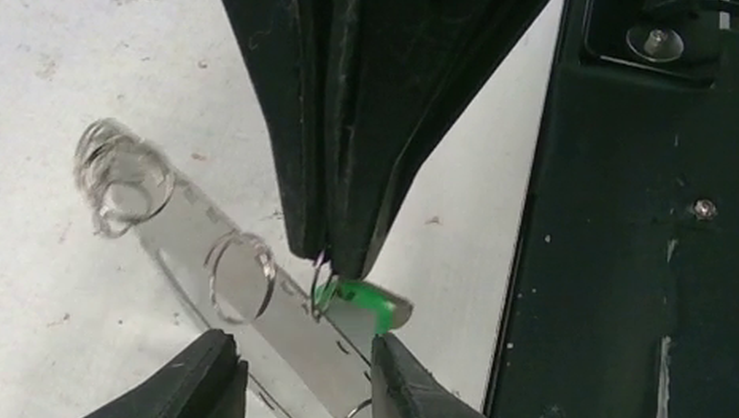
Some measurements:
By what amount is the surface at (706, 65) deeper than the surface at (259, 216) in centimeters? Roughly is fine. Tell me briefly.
That's about 7 cm.
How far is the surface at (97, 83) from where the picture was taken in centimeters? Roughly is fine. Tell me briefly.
It's 35 cm away.
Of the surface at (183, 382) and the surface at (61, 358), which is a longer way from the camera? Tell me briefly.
The surface at (61, 358) is deeper.
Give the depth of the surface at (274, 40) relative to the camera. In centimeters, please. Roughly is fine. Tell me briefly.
The surface at (274, 40) sits about 11 cm away.
